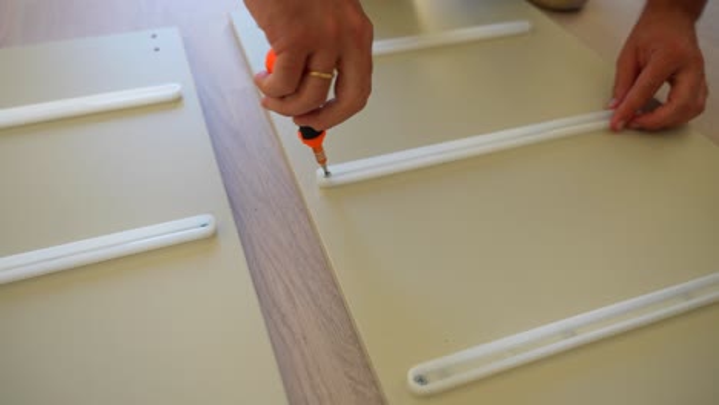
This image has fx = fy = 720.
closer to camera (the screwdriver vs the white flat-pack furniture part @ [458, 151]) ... The screwdriver.
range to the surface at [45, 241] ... 26 inches.
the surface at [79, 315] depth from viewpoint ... 24 inches.
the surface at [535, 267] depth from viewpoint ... 26 inches.
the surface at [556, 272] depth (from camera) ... 26 inches.
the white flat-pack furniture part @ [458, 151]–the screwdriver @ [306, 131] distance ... 8 inches.
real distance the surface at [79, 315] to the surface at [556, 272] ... 17 inches.
